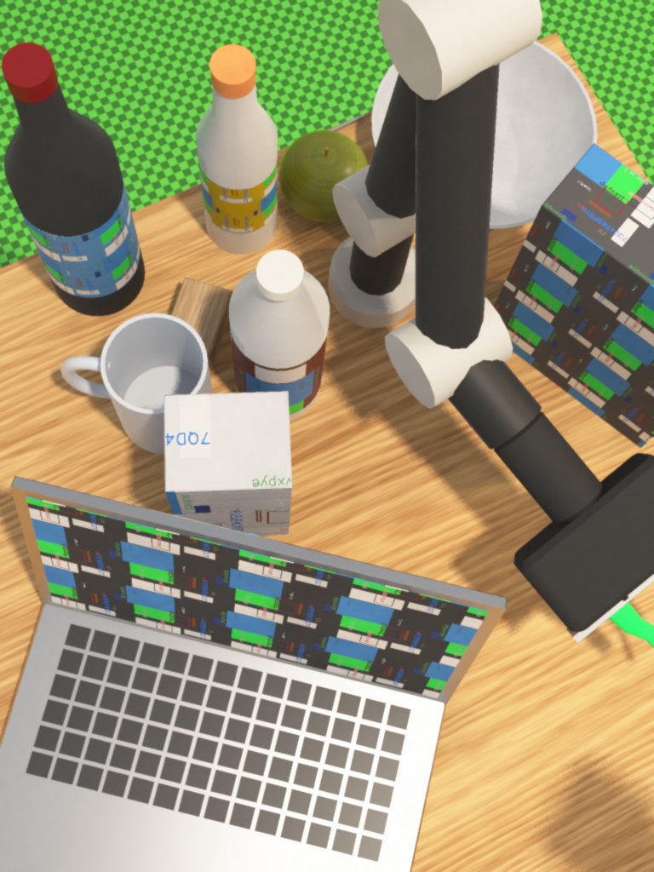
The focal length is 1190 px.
From where the picture was taken, the box at pixel 230,460 is about 78cm away.
Relative to the camera, the bottle at pixel 70,191 sits at a depth of 78cm.
In this photo, of the mug at pixel 145,373 and the point at 614,109, the more distant one is the point at 614,109.
Relative to the camera, the point at 48,654 sits at a depth of 88cm.
The distance from the camera to the point at 44,849 is 85cm.
In the real scene, the point at 44,849 and the bottle at pixel 70,191 are separated by 46cm, point to point.
